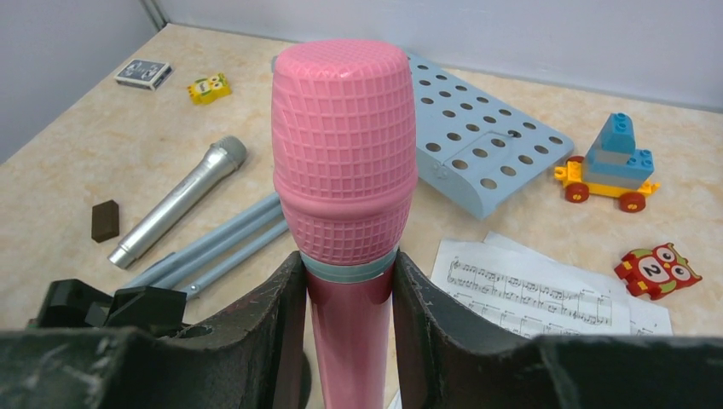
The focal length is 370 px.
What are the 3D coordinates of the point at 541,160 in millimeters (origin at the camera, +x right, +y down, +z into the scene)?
(235, -60, 478)

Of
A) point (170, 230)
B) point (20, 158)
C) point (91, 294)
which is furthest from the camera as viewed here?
point (20, 158)

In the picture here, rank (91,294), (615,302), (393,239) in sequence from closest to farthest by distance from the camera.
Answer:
(393,239)
(91,294)
(615,302)

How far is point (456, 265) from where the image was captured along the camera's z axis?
443mm

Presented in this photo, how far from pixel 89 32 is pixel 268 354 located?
939 mm

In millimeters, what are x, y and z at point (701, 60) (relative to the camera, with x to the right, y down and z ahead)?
(490, -212, 527)

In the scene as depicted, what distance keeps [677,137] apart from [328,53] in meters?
0.639

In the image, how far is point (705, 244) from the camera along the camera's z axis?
43.4 cm

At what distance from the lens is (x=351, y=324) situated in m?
0.136

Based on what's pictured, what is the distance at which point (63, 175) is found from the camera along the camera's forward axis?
58.8 cm

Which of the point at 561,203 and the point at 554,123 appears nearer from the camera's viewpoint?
the point at 561,203

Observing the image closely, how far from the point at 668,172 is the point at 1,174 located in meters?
1.016

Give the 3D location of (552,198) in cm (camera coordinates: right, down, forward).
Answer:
(25.3, -1.2, 48.7)

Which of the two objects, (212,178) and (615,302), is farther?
(212,178)

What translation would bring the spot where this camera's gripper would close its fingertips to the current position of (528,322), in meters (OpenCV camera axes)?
(0.185, 0.105, 0.249)

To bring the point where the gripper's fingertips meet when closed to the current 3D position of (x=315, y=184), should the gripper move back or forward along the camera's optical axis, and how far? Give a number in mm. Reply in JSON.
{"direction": "back", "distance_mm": 50}

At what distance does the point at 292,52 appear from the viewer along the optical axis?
0.095 meters

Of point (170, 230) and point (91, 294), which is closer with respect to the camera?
point (91, 294)

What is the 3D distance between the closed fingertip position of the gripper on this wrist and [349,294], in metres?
0.024

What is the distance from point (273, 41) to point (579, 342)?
829 millimetres

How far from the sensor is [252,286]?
0.452 metres

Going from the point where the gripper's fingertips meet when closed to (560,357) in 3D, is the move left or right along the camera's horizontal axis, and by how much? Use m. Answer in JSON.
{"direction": "right", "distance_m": 0.022}

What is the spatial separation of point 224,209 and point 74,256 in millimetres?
210

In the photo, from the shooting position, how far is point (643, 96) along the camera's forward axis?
59.3 centimetres

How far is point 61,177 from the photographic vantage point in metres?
0.585

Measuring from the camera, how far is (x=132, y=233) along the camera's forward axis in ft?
1.563

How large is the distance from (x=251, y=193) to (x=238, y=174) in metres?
0.047
